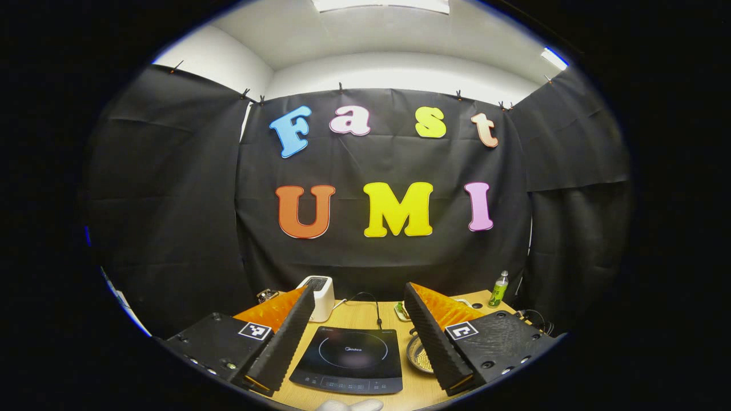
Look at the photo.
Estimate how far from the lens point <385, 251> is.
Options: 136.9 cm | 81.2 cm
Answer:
81.2 cm
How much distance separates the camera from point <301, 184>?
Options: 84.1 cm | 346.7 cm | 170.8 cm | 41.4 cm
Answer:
84.1 cm
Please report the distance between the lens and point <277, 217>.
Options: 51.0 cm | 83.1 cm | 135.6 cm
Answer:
83.1 cm
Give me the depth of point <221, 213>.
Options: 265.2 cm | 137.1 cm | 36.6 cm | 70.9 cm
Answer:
70.9 cm
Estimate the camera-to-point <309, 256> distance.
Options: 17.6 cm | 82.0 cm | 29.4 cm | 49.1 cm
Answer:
82.0 cm
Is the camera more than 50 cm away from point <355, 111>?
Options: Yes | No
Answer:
Yes
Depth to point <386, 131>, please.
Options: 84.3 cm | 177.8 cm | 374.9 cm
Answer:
84.3 cm
